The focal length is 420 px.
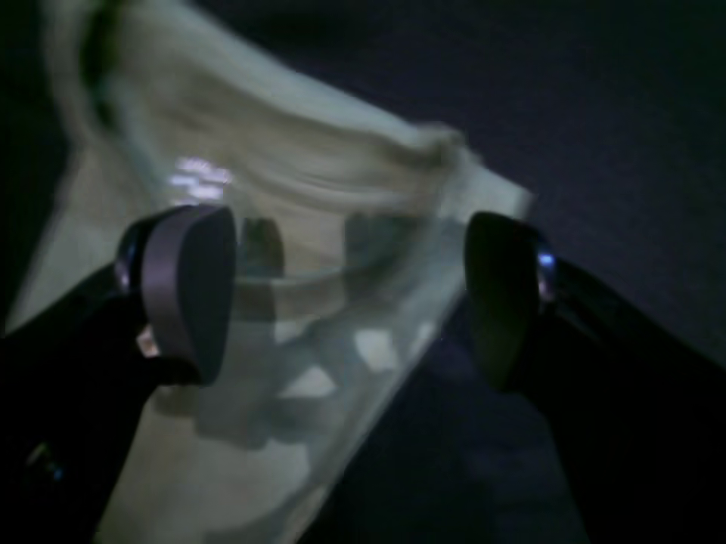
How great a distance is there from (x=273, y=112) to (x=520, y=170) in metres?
0.099

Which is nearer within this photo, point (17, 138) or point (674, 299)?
point (674, 299)

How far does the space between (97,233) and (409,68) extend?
0.173 meters

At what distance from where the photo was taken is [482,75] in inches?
6.38

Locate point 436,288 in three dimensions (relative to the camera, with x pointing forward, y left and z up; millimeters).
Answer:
(175, -31, -7)

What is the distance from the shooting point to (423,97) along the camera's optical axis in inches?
6.60

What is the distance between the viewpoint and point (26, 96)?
21.5 cm

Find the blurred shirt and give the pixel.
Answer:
(284, 248)

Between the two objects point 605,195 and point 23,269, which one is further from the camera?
point 23,269

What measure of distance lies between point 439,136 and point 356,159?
0.112 ft

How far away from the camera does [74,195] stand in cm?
21.3

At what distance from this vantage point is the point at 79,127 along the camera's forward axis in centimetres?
20.7

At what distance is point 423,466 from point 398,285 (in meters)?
0.082

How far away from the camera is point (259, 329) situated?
191 mm

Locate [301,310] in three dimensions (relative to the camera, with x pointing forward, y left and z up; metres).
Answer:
(0.186, 0.028, -0.017)

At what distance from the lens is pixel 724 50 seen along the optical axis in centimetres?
14.3

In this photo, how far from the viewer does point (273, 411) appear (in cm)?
20.1
